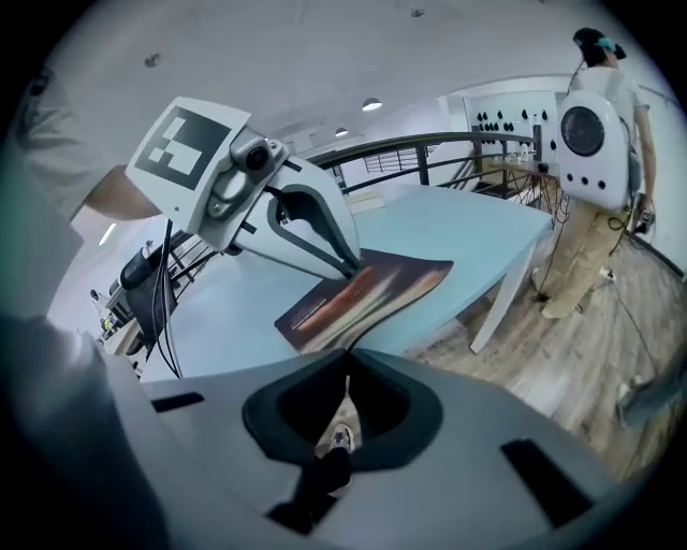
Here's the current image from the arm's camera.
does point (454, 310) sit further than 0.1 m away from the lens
Yes
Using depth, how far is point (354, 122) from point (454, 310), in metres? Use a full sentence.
distance from point (354, 122) to point (454, 310) is roughly 7.575 m
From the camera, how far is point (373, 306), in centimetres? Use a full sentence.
In this image, the depth of point (373, 306) is roughly 21.4 cm.
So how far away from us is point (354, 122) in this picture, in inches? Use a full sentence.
From the lens, point (354, 122) is about 197.1 in away.
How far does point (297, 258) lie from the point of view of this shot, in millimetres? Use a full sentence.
Point (297, 258) sits 121 mm from the camera.
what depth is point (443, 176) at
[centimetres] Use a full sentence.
From where the picture was taken, point (443, 176) is about 277.6 cm away.
